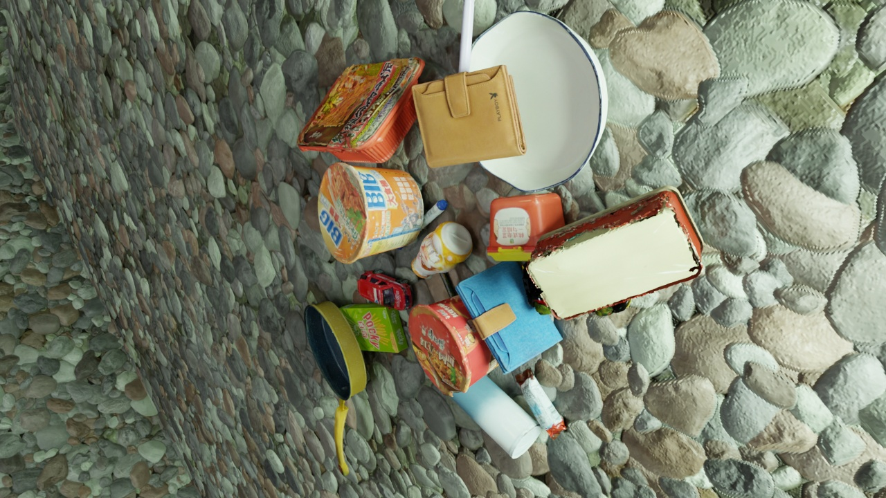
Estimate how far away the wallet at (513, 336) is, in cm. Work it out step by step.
Edge pixels: (483, 271), (535, 356)
Real span: about 13.2 cm
Span in the image = sqrt((535 - 483)^2 + (356 - 271)^2) = 100 px
Focal length: about 640 px
Distance = focal length * real span / span in the image = 640 * 13.2 / 100 = 84.5 cm
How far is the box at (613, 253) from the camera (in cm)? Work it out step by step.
Edge pixels: (526, 288), (696, 226)
Real span: about 19.1 cm
Span in the image = sqrt((696 - 526)^2 + (288 - 226)^2) = 181 px
Distance = focal length * real span / span in the image = 640 * 19.1 / 181 = 67.5 cm
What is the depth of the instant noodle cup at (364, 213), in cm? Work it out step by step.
Edge pixels: (317, 211), (424, 211)
Real span: about 16.2 cm
Span in the image = 424 - 317 = 107 px
Distance = focal length * real span / span in the image = 640 * 16.2 / 107 = 96.9 cm
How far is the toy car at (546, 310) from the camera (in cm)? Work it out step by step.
Edge pixels: (520, 267), (629, 306)
Real span: about 14.2 cm
Span in the image = sqrt((629 - 520)^2 + (306 - 267)^2) = 116 px
Distance = focal length * real span / span in the image = 640 * 14.2 / 116 = 78.3 cm
